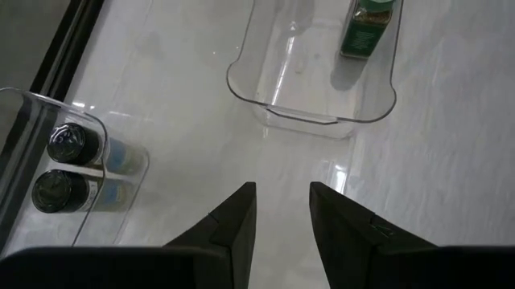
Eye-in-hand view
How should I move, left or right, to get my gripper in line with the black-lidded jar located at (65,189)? left
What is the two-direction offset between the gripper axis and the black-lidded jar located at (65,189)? 0.206 meters to the left and 0.074 meters down
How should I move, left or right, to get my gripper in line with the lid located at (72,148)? left
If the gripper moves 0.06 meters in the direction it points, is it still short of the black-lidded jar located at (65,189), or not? yes
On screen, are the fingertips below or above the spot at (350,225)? above
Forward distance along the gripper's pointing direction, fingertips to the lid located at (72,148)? roughly 0.154 meters
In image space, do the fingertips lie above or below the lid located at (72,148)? below
